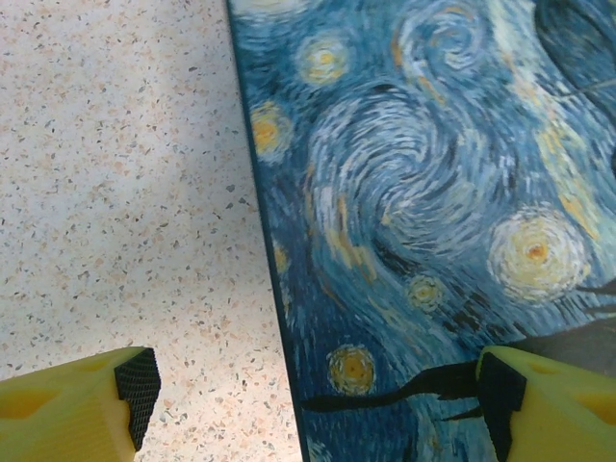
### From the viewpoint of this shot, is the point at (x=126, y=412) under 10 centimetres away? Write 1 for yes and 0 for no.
1

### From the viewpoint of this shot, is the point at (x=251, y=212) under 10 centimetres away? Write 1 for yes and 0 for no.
0

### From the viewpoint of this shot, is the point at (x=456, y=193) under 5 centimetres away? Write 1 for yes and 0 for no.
0

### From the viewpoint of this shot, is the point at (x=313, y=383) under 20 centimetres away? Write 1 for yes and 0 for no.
1

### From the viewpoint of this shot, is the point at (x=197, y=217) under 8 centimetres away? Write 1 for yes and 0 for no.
0

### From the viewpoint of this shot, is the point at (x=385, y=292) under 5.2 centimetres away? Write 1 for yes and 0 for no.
0

